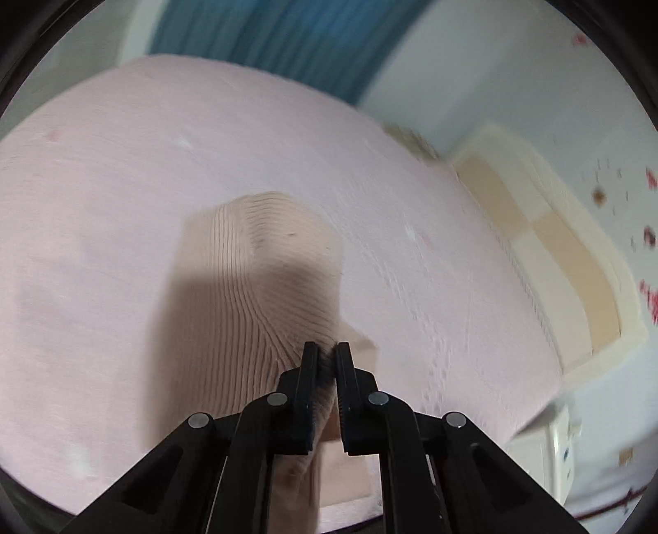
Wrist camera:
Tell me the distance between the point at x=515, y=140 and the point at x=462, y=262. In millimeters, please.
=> 1251 millimeters.
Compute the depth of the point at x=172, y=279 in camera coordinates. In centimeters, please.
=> 25.0 centimeters.
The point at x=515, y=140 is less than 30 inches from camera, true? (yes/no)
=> No.
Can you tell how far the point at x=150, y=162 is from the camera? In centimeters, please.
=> 32.1 centimeters.
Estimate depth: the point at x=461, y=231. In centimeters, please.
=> 85.6 centimeters.
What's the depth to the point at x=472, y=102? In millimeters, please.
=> 1482 millimeters.
